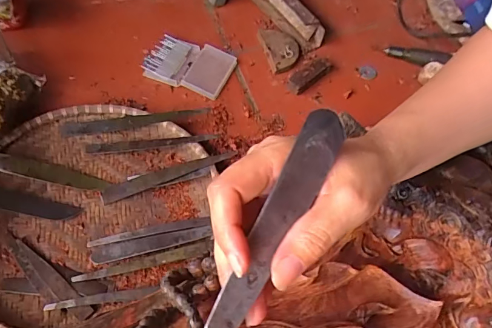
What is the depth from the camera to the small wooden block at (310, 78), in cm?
65.7
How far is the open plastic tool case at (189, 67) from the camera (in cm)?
66.2
